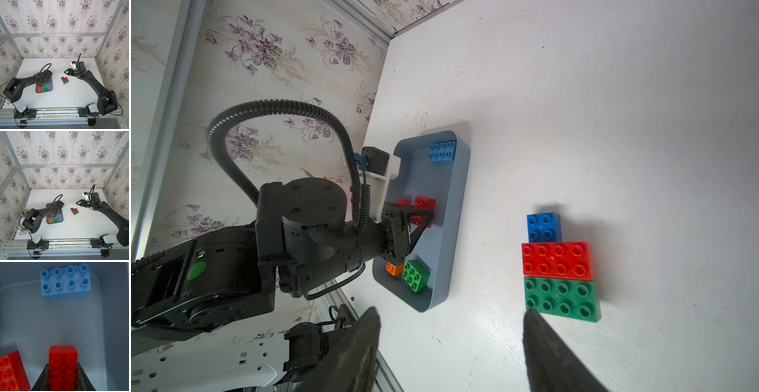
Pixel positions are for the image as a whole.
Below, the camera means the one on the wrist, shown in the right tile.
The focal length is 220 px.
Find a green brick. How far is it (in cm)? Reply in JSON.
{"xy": [563, 298], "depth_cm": 20.8}
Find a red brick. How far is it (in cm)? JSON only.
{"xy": [556, 260], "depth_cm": 21.7}
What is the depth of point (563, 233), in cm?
25.1
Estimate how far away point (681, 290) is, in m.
0.182
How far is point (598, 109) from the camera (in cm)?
24.9
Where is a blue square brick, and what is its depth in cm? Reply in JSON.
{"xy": [544, 226], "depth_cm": 24.8}
